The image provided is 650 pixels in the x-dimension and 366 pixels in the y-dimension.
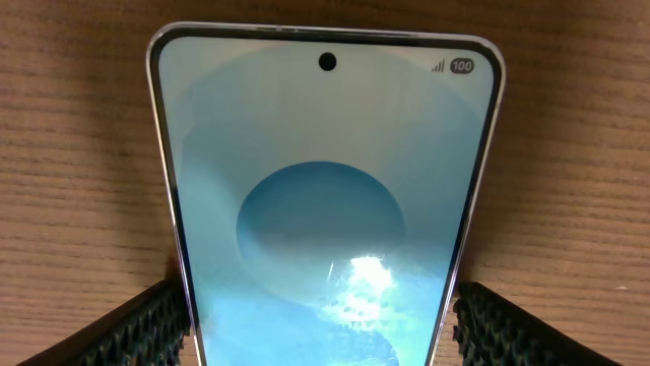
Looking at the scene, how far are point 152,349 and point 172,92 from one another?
63 millimetres

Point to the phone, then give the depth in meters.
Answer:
[325,174], 0.074 meters

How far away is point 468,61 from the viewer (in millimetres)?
67

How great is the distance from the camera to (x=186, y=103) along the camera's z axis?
67 millimetres

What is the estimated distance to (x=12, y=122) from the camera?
7.4 cm

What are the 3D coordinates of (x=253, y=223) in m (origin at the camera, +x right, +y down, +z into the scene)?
(-0.018, 0.009, 0.078)

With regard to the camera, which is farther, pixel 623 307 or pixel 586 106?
pixel 623 307

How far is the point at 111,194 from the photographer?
0.082 m

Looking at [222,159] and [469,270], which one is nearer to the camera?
[222,159]

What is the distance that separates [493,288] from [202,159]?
0.293 ft

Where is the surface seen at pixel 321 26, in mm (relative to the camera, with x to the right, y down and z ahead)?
(-1, -32, 67)

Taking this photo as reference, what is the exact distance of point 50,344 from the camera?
0.337 ft

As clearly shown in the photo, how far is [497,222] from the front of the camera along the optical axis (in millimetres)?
89

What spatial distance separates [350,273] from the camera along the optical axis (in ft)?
0.279

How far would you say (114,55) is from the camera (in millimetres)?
69

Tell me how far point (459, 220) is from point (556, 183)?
28mm

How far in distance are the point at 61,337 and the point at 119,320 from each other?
0.054m
